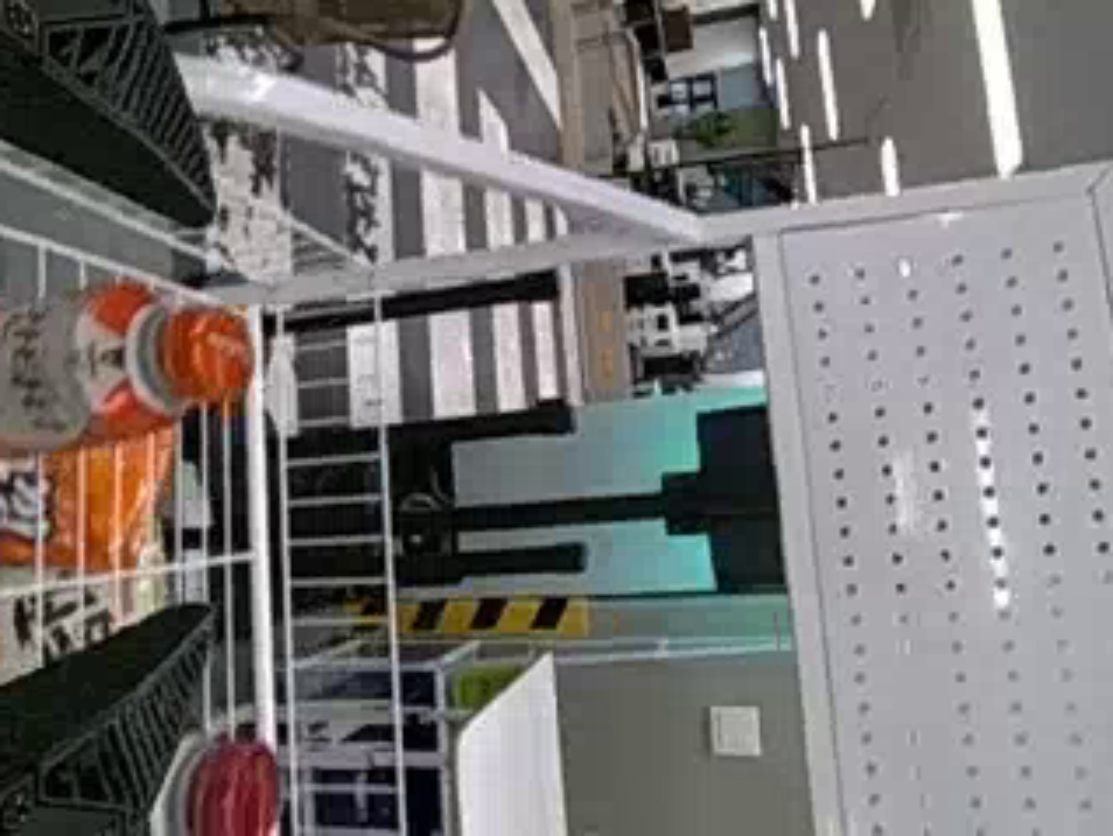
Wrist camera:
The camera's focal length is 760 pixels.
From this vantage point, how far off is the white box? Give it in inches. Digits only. 77.6
